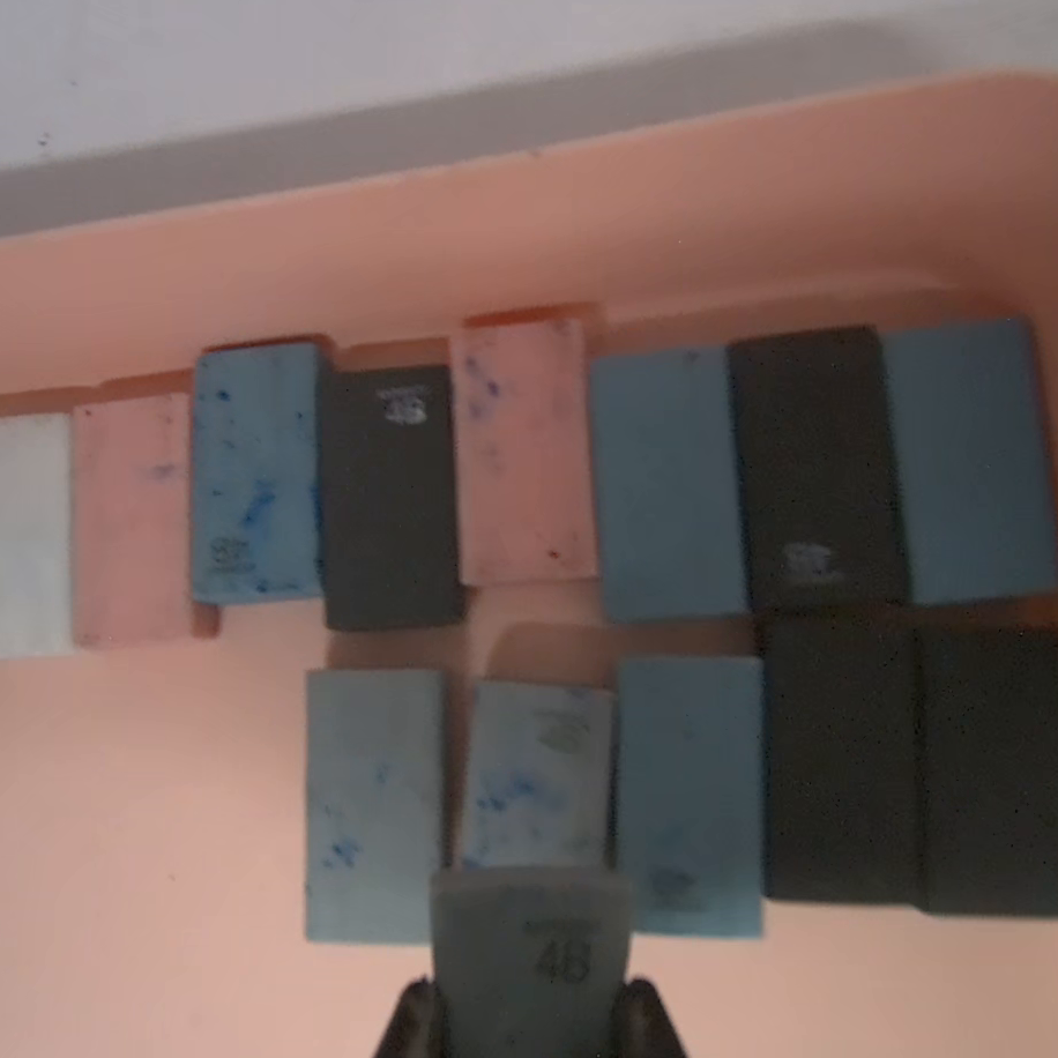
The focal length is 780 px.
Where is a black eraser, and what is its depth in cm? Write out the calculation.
Position in the image: (385, 410)
Edges: (379, 370), (396, 628)
Apparent size = sqrt((396 - 379)^2 + (628 - 370)^2) = 259 px
True size ≈ 4.4 cm
Distance from the camera = focal length * true size / apparent size = 780 * 4.4 / 259 = 13.3 cm
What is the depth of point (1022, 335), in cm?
13.1
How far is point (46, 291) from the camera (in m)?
0.13
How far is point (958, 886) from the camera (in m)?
0.13
